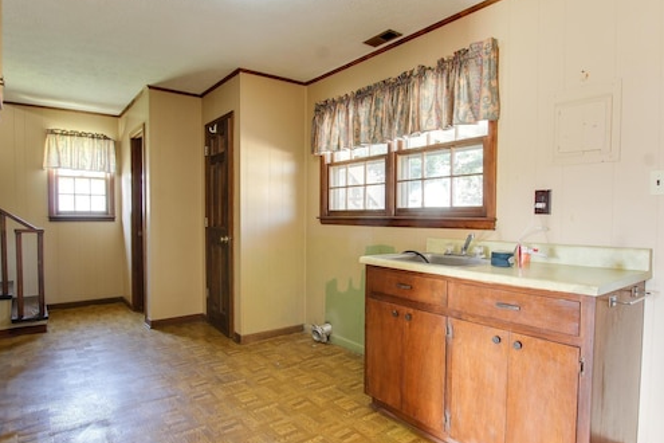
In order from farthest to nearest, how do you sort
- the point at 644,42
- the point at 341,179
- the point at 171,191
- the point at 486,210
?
1. the point at 171,191
2. the point at 341,179
3. the point at 486,210
4. the point at 644,42

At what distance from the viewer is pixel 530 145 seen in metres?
2.33

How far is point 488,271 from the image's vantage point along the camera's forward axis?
1.88 meters

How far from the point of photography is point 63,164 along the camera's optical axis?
17.0ft

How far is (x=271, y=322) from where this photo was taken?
13.1ft

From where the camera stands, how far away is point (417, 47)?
300 centimetres

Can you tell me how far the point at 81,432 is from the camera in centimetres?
224

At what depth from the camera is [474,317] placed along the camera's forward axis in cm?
191

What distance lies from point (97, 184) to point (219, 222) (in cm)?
243

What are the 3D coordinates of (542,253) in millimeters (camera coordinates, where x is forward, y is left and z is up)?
(2240, -1145, -173)

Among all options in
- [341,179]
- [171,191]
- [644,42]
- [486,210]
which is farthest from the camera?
[171,191]

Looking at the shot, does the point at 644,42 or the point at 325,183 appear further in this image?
the point at 325,183

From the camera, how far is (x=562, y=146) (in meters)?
2.19

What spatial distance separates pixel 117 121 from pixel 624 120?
5.72 metres

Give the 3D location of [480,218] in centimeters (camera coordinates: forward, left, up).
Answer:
(255, -92, 2)

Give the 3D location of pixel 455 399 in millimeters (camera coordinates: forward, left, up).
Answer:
(1994, -604, -870)

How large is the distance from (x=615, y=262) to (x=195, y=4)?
2.78 meters

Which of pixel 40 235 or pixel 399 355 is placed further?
pixel 40 235

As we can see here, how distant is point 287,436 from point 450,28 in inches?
106

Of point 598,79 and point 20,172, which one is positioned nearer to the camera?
point 598,79

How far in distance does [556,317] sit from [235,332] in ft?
9.80

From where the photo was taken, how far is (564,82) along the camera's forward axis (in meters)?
2.20

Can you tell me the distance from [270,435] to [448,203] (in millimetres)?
1814
